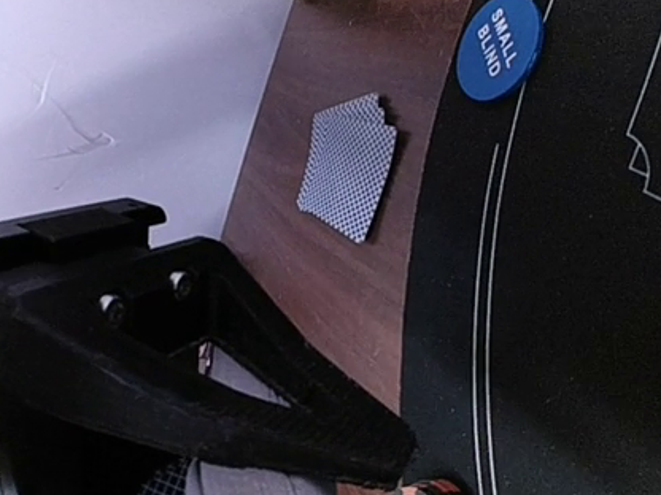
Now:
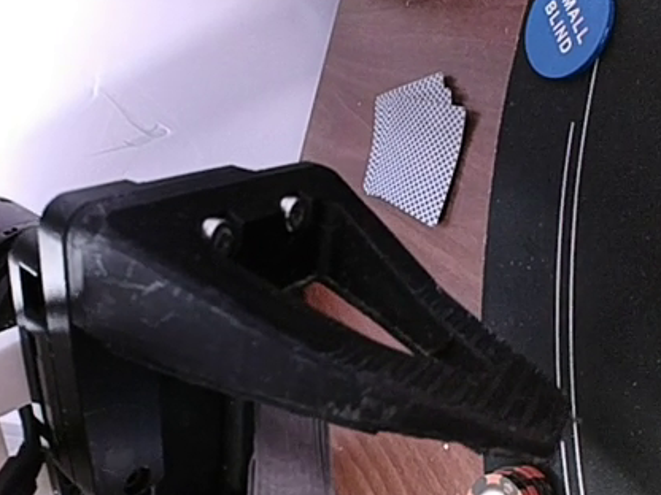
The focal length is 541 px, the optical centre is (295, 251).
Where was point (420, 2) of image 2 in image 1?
[362, 23]
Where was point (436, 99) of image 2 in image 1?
[369, 118]
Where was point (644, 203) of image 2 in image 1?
[562, 224]
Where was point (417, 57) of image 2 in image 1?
[355, 77]
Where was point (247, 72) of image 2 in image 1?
[192, 85]
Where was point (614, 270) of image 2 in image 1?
[530, 289]
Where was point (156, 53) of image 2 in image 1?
[104, 61]
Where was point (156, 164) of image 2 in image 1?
[98, 172]
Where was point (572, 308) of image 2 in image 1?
[489, 326]
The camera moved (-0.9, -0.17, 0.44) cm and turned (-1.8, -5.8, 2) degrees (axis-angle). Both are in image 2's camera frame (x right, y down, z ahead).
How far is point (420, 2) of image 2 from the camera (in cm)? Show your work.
Match in image 1: (362, 23)
Lens distortion: too large to triangulate
Depth ~ 31.3 cm
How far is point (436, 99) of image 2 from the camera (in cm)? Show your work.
Match in image 1: (369, 118)
Lens distortion: too large to triangulate
Depth ~ 27.7 cm
